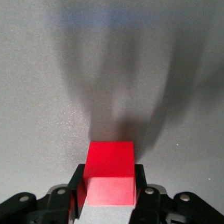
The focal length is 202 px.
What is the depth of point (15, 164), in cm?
18.7
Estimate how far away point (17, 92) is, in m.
0.14
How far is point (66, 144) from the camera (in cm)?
17.1
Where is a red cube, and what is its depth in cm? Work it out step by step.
Location: (110, 172)
Endpoints: (109, 141), (109, 206)
Size in pixels = 206 - 141 = 65 px
True size ≈ 4.9 cm
Depth = focal length × true size / size in pixels = 202 × 4.9 / 65 = 15.2 cm
